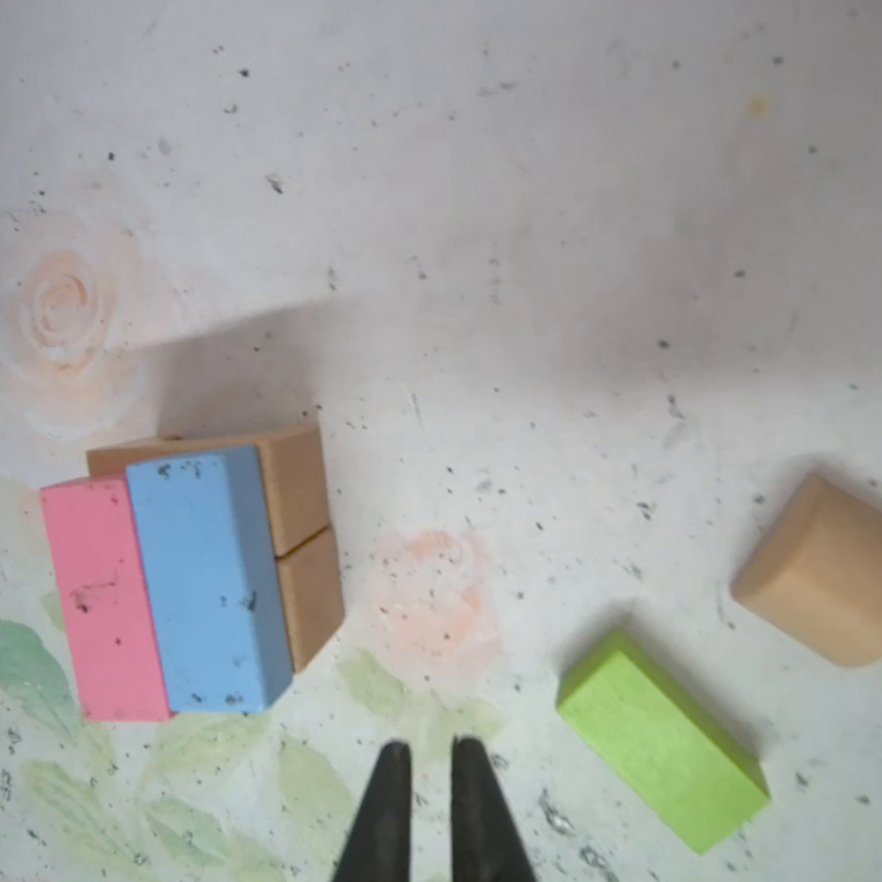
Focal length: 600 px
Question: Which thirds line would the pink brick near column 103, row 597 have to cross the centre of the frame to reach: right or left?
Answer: Right

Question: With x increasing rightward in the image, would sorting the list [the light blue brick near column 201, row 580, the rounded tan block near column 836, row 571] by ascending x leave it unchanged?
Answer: Yes

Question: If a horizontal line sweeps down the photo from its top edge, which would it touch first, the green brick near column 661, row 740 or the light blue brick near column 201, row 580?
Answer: The light blue brick

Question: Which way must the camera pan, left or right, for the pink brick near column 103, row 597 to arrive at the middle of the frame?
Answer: Left

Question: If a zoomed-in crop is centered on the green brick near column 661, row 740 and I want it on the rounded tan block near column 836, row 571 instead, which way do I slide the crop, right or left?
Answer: Right

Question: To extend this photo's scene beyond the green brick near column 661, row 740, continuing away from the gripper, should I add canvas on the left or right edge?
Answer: Right

